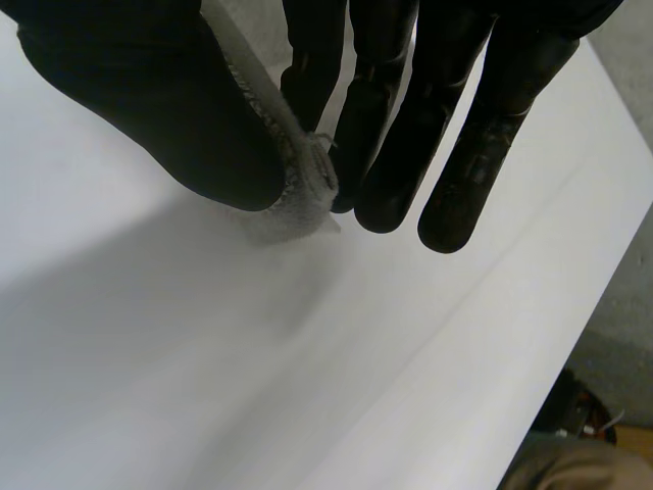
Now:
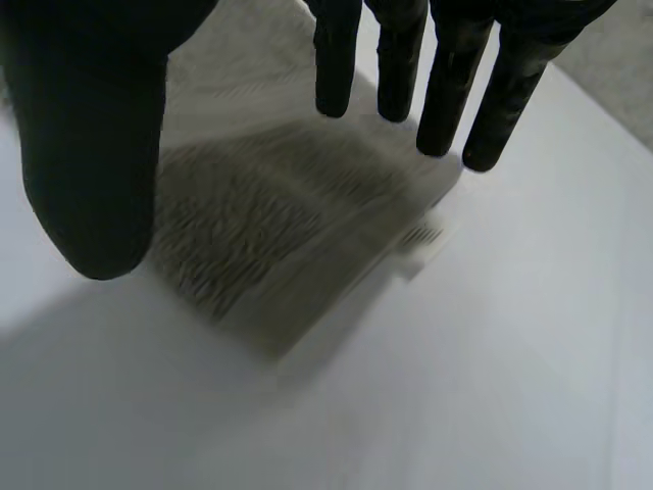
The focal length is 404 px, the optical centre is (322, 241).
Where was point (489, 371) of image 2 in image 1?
[379, 260]
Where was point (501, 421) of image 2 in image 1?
[374, 288]
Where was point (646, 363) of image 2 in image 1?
[508, 287]
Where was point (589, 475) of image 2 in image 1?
[422, 330]
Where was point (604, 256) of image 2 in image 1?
[519, 211]
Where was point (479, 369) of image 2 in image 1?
[372, 257]
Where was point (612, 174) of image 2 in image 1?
[575, 146]
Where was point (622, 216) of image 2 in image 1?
[559, 184]
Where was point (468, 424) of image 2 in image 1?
[352, 283]
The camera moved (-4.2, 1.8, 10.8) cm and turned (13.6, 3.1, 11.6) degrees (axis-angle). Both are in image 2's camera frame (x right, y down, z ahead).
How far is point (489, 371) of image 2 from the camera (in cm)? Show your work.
In image 1: (379, 260)
Lens distortion: small
With the camera's turn undone = (379, 260) rotated by (-13.6, -3.1, -11.6) degrees = (371, 348)
Disparity in x = 371 - 489 = -118 px
Pixels from centre = 371 - 322 = 49 px
Depth = (focal length * move right - pixels from centre * move ahead) / disparity = (404 * (-4.2) - 49 * 10.8) / (-118) = (-1696.8 - 529.2) / (-118) = -2226 / (-118) = 18.9 cm
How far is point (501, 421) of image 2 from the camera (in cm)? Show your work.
In image 1: (374, 288)
Lens distortion: small
With the camera's turn undone = (374, 288) rotated by (-13.6, -3.1, -11.6) degrees = (373, 379)
Disparity in x = 373 - 501 = -128 px
Pixels from centre = 373 - 322 = 51 px
Depth = (focal length * move right - pixels from centre * move ahead) / disparity = (404 * (-4.2) - 51 * 10.8) / (-128) = (-1696.8 - 550.8) / (-128) = -2247.6 / (-128) = 17.6 cm
